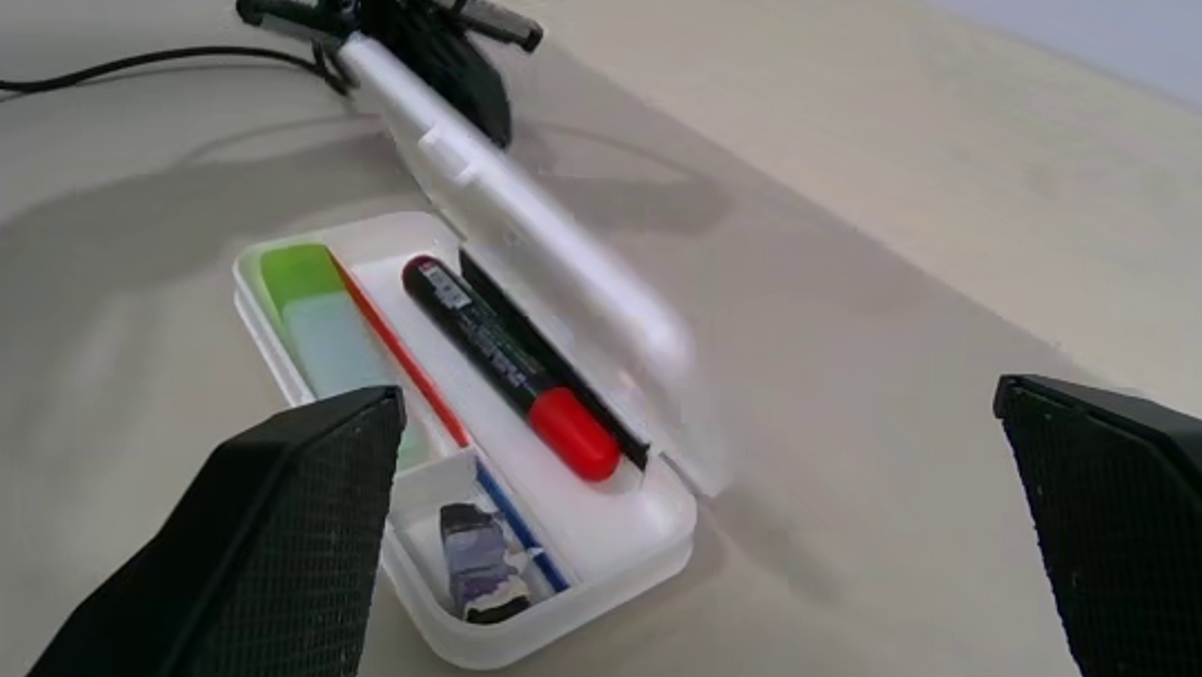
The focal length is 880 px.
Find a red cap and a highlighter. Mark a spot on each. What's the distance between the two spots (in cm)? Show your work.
Red cap: at (564, 424), depth ≈ 28.0 cm
Highlighter: at (337, 352), depth ≈ 29.5 cm
Difference in the image plane ≈ 8.1 cm
Depth difference = 29.5 - 28.0 = 1.5 cm
Distance = √(difference in the image plane² + depth difference²) = √(8.1² + 1.5²) = 8.2 cm
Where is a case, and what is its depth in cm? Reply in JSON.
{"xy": [617, 535], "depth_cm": 26.4}
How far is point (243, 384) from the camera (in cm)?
29.8
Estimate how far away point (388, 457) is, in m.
0.10
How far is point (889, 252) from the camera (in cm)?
41.3
